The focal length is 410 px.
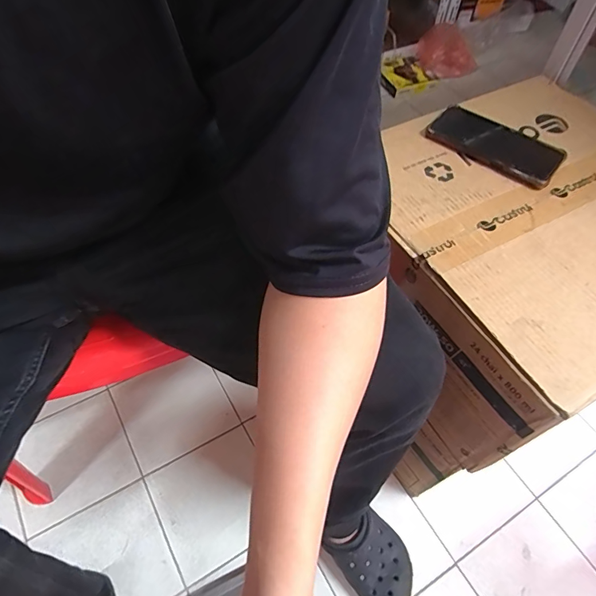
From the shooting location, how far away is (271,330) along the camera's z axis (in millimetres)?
286

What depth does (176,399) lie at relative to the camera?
828mm

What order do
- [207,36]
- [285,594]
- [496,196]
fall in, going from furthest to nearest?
[496,196], [285,594], [207,36]

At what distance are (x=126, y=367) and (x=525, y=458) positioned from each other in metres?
0.732

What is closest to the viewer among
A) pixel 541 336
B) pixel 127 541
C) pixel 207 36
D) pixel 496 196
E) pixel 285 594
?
pixel 207 36

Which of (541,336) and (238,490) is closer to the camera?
(541,336)

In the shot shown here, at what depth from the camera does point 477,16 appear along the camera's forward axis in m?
1.825

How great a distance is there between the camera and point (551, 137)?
21.87 inches

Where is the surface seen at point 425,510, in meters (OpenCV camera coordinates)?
(0.230, 0.385, 0.710)

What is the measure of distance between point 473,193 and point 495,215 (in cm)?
4.2

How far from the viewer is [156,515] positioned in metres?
0.701

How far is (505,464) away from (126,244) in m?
0.766

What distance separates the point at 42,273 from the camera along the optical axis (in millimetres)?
335

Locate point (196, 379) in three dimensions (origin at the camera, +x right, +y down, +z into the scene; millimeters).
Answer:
(-212, 173, 852)

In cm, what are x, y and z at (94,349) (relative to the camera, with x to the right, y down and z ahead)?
(-22.6, 5.9, 45.7)

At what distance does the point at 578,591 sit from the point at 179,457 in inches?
28.97

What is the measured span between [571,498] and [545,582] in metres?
0.161

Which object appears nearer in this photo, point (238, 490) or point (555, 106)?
point (555, 106)

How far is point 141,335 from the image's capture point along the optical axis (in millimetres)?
467

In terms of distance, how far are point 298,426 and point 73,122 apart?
0.199 metres

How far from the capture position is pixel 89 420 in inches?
31.54

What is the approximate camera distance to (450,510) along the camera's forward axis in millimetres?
714

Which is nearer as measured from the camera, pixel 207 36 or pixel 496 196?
pixel 207 36
